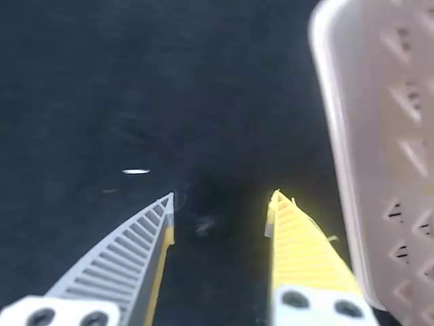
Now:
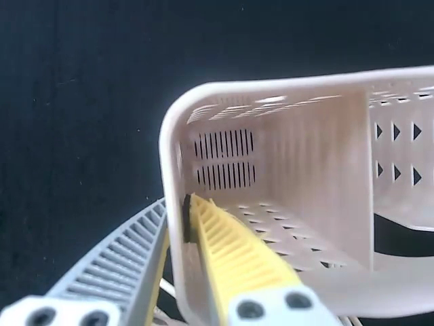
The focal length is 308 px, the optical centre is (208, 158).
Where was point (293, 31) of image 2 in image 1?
out of view
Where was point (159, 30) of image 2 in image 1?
out of view
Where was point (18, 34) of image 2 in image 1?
out of view
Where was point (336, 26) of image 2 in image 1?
out of view
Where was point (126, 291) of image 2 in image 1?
on the gripper
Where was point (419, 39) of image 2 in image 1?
out of view
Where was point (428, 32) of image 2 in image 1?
out of view
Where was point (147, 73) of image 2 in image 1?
out of view
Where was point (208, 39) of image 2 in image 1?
out of view
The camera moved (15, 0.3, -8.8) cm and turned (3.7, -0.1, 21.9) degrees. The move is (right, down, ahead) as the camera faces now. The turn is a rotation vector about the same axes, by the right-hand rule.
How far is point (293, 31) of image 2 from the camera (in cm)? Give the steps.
Same point in image 1: out of view, so can't triangulate
Estimated depth ≈ 22.8 cm
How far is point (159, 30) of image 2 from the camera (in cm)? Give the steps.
Same point in image 1: out of view, so can't triangulate
Estimated depth ≈ 22.1 cm
